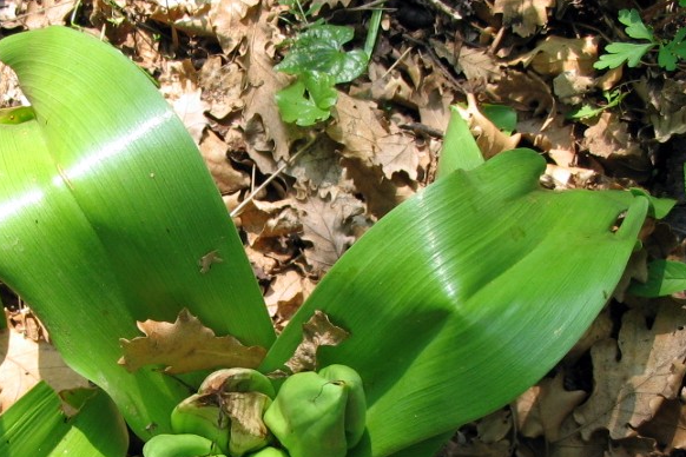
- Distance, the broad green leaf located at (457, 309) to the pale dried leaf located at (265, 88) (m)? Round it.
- About 0.25 m, straight-line.
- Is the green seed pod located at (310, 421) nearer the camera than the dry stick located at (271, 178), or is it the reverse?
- Should be the green seed pod.
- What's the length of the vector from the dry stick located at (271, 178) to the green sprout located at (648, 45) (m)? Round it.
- Looks like 0.24 m.
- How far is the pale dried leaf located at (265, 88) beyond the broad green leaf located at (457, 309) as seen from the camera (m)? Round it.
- Close to 0.19 m.
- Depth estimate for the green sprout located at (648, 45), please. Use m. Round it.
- Roughly 0.56 m.
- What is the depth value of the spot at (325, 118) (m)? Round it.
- It's about 0.59 m away.
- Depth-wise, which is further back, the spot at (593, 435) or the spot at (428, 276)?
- The spot at (593, 435) is the farther one.
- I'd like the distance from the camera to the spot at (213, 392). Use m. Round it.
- Roughly 0.43 m.
